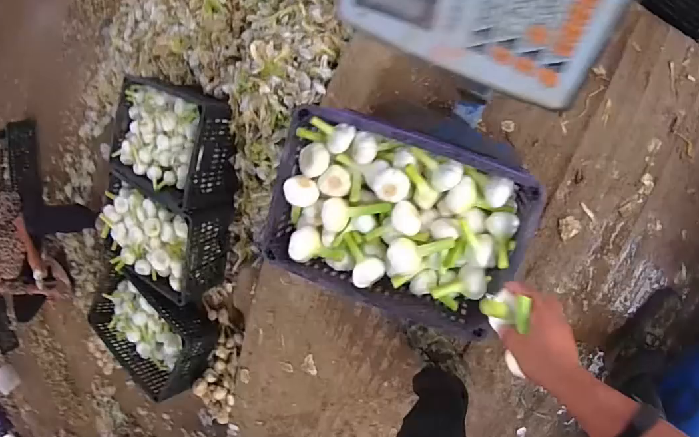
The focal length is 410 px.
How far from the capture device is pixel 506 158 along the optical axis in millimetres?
815

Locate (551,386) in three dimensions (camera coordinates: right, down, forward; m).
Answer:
(0.217, 0.192, 0.391)

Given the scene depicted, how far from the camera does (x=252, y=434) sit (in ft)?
4.446

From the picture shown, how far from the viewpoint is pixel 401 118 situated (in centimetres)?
95.3

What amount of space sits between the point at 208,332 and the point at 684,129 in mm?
1608

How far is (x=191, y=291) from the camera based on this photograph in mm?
1221

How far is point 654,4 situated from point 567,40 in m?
0.785

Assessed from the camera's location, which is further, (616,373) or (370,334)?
(370,334)

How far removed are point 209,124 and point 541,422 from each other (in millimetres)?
1257

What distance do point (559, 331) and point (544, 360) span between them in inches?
1.94

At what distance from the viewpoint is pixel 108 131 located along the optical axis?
1.582 metres

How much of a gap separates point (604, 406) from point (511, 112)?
2.367ft

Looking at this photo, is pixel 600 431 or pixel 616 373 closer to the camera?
pixel 600 431

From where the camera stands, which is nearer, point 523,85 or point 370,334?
point 523,85

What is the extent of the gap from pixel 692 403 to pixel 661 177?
576 mm

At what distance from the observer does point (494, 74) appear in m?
0.326

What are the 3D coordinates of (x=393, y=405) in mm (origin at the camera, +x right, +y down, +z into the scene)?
(107, 551, 1130)

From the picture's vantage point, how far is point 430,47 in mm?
344

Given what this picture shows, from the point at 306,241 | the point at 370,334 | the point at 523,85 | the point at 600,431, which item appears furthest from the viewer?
the point at 370,334

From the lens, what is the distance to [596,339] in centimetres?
91.4

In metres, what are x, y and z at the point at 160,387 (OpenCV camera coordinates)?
(-0.680, 0.547, 1.214)

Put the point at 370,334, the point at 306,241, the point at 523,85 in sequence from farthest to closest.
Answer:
1. the point at 370,334
2. the point at 306,241
3. the point at 523,85

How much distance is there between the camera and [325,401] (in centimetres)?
121.4
